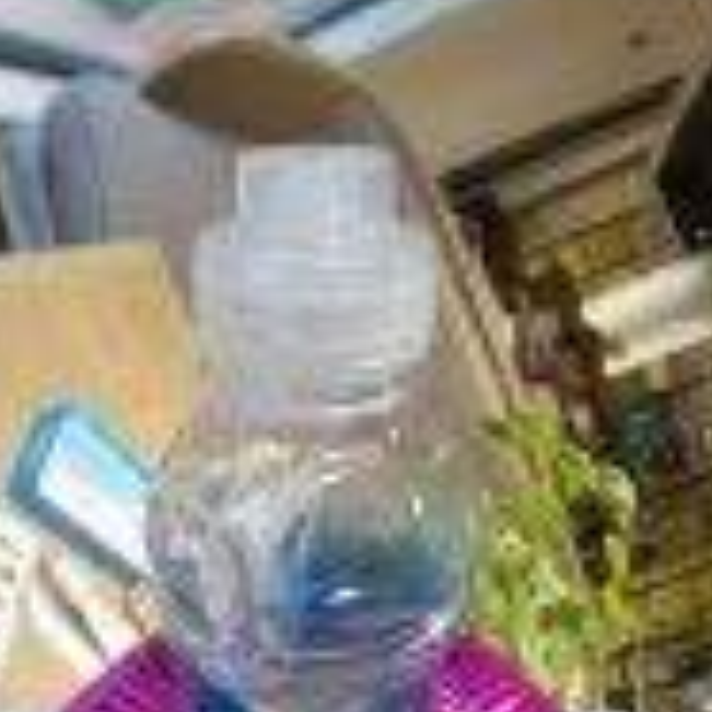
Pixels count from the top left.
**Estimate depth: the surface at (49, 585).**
0.3 m

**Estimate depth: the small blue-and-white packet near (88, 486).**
0.4 m

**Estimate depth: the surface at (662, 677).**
5.4 m

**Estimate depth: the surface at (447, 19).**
1.6 m

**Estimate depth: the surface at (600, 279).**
5.6 m

